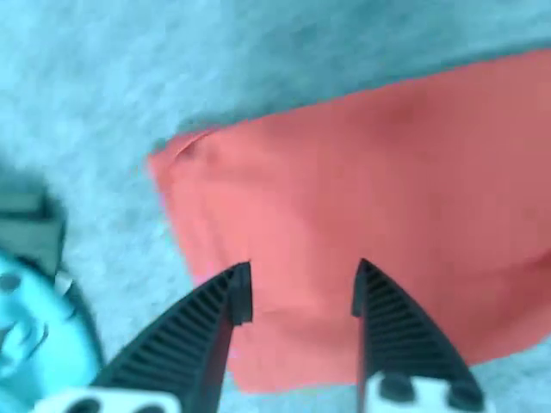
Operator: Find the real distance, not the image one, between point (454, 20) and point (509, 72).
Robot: About 0.035m apart.
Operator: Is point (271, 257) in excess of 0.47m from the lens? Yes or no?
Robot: No.
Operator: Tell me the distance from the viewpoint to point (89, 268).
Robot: Maybe 0.204m.
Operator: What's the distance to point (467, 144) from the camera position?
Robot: Close to 0.184m.
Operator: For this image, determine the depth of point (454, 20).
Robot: I'd say 0.169m.
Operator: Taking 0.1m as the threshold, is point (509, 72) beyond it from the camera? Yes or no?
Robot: Yes.
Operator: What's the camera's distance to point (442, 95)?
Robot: Somewhere near 0.178m.
